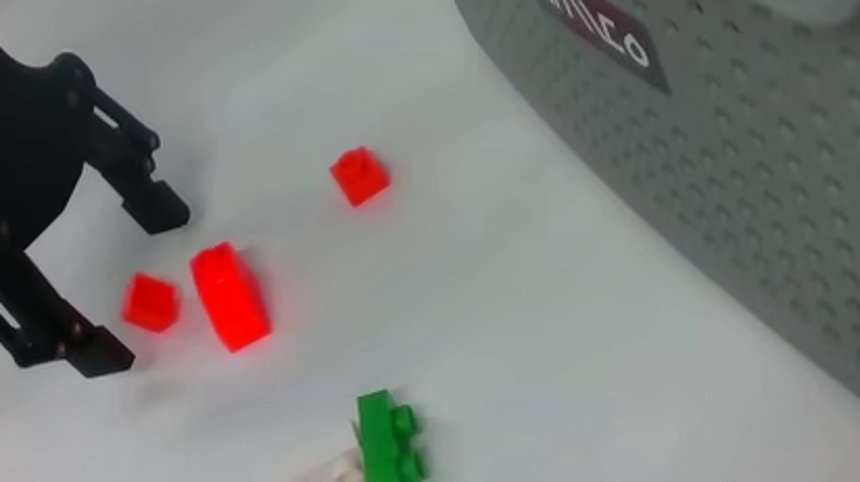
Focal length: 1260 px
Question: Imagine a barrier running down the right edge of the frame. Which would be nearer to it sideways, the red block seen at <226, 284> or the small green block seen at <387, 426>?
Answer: The small green block

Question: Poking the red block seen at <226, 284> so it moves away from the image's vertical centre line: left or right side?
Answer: Right

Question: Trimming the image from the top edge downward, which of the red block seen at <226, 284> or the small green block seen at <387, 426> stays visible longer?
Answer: The small green block

